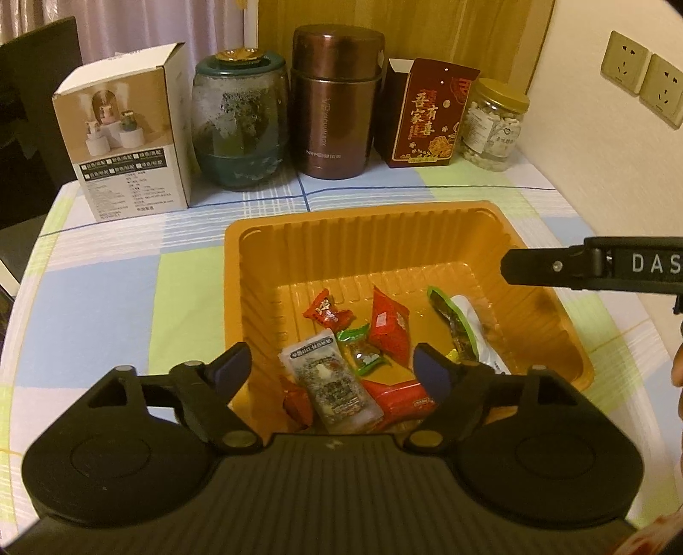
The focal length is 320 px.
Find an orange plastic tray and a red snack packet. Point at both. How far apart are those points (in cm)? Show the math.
Orange plastic tray: pixel (367, 226), depth ≈ 28.3 cm
Red snack packet: pixel (388, 328), depth ≈ 24.0 cm
Offset across the image ≈ 8.4 cm
Depth offset = 28.3 - 24.0 = 4.3 cm
Total distance = √(offset across the image² + depth offset²) = √(8.4² + 4.3²) = 9.4 cm
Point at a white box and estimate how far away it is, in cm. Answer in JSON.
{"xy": [123, 141], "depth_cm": 25.9}
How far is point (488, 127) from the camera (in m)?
0.422
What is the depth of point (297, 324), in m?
0.278
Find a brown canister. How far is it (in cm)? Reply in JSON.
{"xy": [337, 102], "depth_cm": 33.4}
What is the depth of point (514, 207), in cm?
41.9
